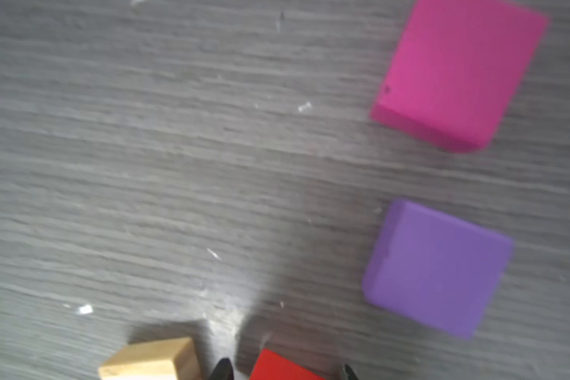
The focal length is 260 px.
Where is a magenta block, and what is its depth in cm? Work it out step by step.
Position in the image: (470, 38)
Opposite edges: (398, 42), (515, 90)
Size in pixels = √((515 - 398)² + (90 - 42)²) = 126 px
Actual size ≈ 3.0 cm
Depth = focal length · actual size / size in pixels = 260 · 3.0 / 126 = 6.2 cm
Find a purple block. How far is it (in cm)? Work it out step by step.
Position in the image: (439, 260)
Opposite edges: (417, 321), (455, 217)
Size in pixels = √((455 - 417)² + (321 - 217)²) = 111 px
Actual size ≈ 2.9 cm
Depth = focal length · actual size / size in pixels = 260 · 2.9 / 111 = 6.8 cm
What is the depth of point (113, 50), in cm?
9.0
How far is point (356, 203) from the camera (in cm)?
8.7
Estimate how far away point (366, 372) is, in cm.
9.5
